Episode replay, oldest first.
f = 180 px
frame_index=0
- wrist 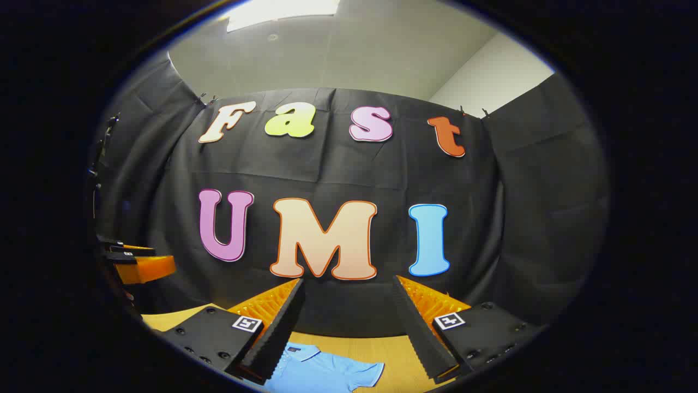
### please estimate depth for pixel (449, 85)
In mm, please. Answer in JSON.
{"answer_mm": 1866}

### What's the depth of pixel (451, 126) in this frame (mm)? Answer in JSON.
{"answer_mm": 800}

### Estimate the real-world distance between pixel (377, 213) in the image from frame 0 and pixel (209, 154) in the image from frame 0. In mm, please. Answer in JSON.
{"answer_mm": 764}

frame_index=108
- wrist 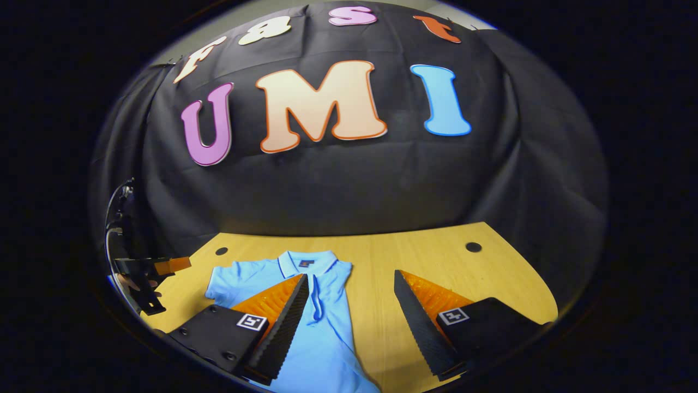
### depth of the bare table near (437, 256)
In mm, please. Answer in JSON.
{"answer_mm": 400}

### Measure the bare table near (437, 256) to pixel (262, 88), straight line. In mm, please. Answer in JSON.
{"answer_mm": 743}

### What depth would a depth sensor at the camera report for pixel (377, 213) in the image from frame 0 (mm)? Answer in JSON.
{"answer_mm": 598}

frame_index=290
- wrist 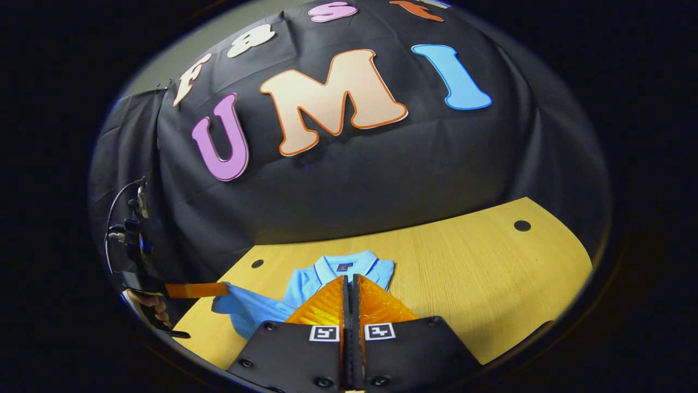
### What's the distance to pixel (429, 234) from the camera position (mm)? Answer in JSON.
{"answer_mm": 425}

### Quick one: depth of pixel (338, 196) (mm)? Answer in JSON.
{"answer_mm": 483}

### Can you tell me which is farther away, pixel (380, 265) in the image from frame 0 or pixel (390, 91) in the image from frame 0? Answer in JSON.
{"answer": "pixel (390, 91) in the image from frame 0"}

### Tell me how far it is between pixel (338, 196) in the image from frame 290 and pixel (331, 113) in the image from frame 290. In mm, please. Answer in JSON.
{"answer_mm": 257}

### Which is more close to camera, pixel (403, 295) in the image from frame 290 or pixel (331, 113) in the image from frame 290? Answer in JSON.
{"answer": "pixel (403, 295) in the image from frame 290"}

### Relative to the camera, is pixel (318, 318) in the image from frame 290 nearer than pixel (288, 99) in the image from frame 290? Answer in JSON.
{"answer": true}

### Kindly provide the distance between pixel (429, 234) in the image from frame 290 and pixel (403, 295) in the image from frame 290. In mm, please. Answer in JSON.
{"answer_mm": 213}

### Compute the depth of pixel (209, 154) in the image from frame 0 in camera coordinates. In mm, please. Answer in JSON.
{"answer_mm": 551}

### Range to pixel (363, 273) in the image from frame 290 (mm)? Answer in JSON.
{"answer_mm": 366}

